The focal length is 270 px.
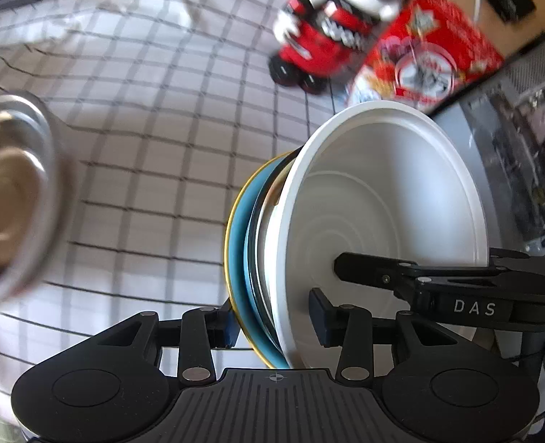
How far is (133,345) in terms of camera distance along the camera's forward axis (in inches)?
2.57

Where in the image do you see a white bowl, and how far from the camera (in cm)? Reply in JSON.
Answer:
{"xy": [382, 208], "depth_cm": 16.4}

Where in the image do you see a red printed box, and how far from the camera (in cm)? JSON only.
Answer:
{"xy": [429, 53], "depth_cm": 26.1}

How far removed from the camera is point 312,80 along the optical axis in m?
0.353

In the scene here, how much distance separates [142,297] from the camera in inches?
8.14

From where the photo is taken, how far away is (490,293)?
84mm

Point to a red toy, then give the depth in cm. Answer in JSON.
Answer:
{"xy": [317, 46], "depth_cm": 26.9}

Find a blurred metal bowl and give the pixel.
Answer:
(11,193)

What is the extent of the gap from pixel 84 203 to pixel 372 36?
1.197 ft

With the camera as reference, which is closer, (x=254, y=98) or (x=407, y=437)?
(x=407, y=437)

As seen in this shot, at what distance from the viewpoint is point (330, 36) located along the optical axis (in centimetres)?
25.3

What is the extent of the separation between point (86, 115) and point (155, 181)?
0.395 ft

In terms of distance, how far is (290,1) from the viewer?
0.749ft

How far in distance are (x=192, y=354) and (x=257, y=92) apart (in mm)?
334

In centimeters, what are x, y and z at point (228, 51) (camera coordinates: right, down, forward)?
(-6.4, -24.5, 32.9)

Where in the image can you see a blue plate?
[238, 266]

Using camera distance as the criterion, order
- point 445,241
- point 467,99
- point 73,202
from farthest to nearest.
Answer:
point 467,99 → point 73,202 → point 445,241

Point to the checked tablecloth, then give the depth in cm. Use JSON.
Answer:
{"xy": [148, 179], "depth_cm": 23.9}

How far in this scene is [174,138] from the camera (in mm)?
262

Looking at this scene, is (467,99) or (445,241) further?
(467,99)

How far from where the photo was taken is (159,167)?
0.247 metres

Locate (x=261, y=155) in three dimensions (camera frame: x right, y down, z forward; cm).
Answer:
(-1.3, -7.5, 30.0)

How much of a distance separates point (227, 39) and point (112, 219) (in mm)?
285
